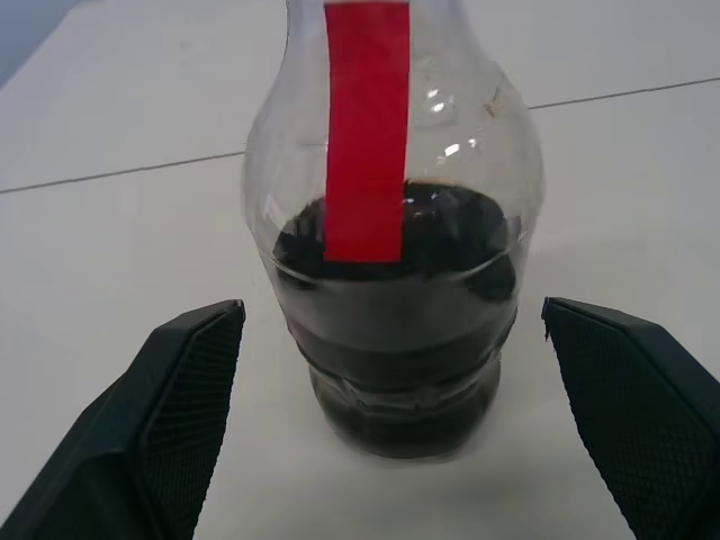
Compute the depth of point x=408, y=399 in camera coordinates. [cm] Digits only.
11

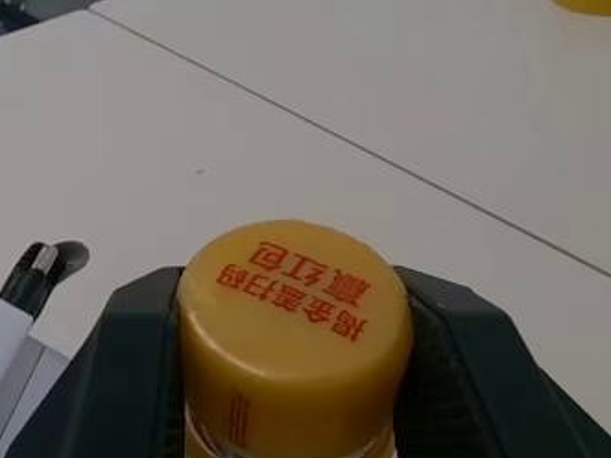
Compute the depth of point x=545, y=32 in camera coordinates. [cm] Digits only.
53

